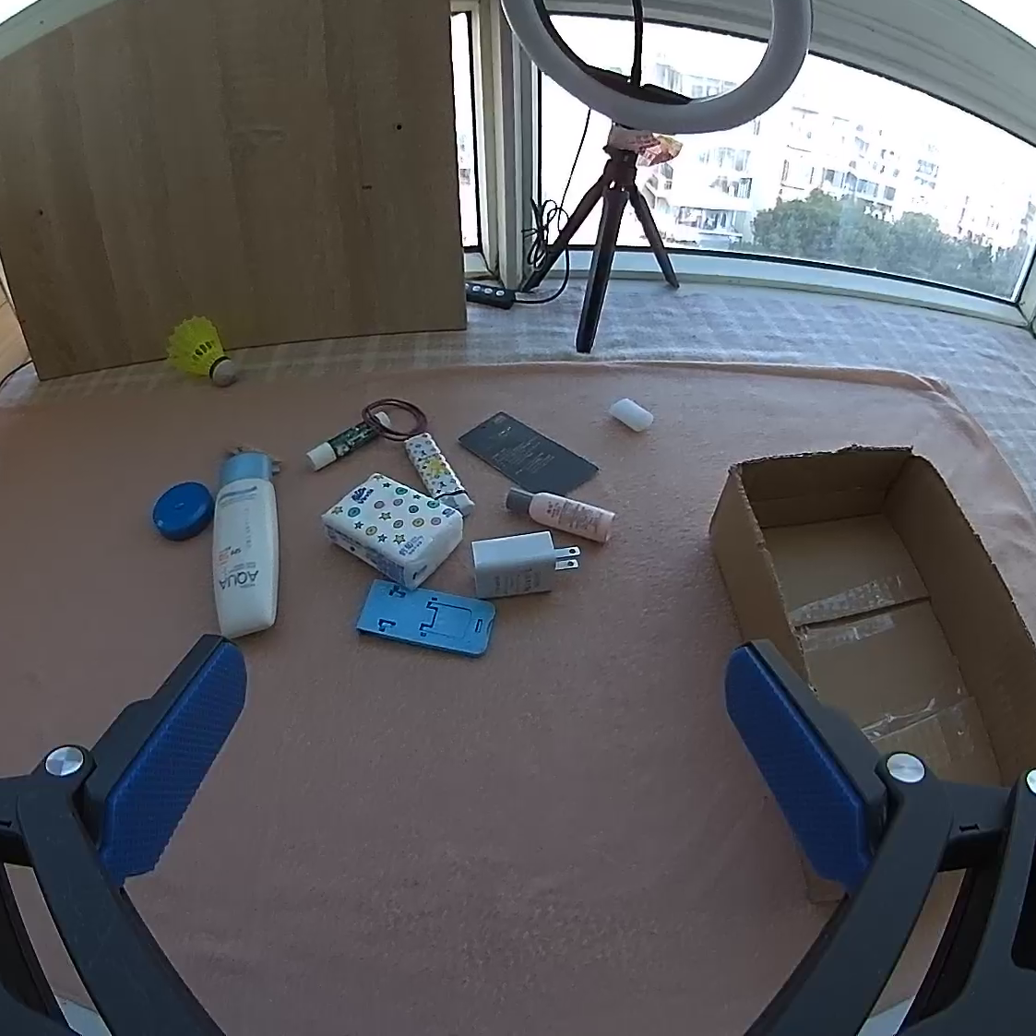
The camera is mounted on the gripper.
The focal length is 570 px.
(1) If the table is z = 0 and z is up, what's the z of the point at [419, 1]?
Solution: 32.3 cm
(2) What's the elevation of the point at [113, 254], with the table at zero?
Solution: 13.1 cm
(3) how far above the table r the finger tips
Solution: 17.7 cm
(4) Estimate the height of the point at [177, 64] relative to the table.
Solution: 30.9 cm
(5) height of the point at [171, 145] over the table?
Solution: 22.8 cm
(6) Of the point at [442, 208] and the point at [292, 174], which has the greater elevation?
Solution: The point at [292, 174]
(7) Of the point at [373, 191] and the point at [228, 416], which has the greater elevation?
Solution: The point at [373, 191]
